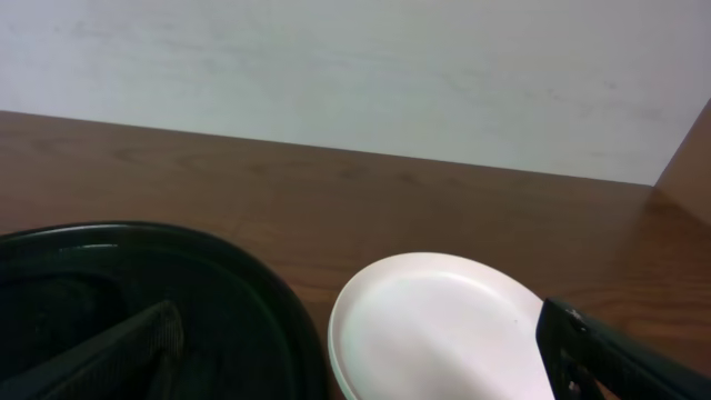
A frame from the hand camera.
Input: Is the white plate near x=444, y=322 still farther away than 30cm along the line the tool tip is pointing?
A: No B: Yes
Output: A: No
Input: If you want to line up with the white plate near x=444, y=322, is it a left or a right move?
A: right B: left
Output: A: right
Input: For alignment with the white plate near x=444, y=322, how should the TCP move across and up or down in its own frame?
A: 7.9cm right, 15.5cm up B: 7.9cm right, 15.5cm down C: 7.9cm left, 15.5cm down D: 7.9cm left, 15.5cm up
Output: B: 7.9cm right, 15.5cm down
